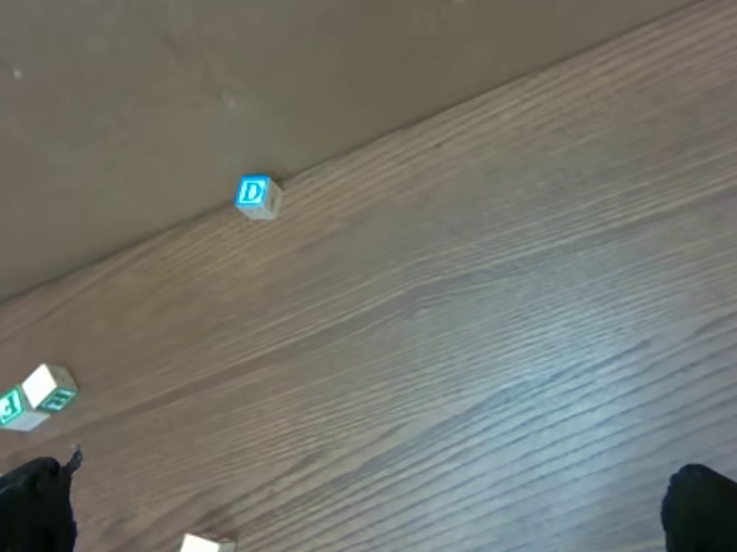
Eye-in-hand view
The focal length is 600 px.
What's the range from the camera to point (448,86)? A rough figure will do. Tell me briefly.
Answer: 51 centimetres, roughly.
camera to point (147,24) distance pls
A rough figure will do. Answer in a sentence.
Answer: The depth is 39 centimetres.
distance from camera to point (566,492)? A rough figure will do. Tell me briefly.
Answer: Somewhere near 40 centimetres.
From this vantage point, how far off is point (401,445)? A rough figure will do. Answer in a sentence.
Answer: The depth is 45 centimetres.
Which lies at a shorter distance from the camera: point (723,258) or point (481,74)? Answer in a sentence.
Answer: It looks like point (723,258) is nearer.
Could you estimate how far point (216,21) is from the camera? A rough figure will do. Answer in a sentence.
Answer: Its depth is about 40 centimetres.
